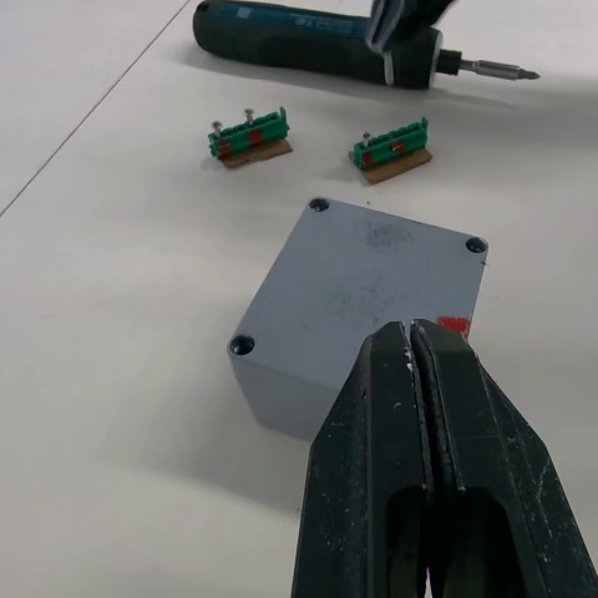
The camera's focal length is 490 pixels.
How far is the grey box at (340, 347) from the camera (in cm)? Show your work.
Physical span: about 9.4 cm
Edge pixels: (292, 432), (413, 220)
Span in pixels = sqrt((413 - 292)^2 + (432 - 220)^2) = 244 px
Distance from the camera = focal length * physical span / span in pixels = 490 * 9.4 / 244 = 18.9 cm
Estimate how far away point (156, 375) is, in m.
0.211
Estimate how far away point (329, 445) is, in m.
0.065
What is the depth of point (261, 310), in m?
0.166
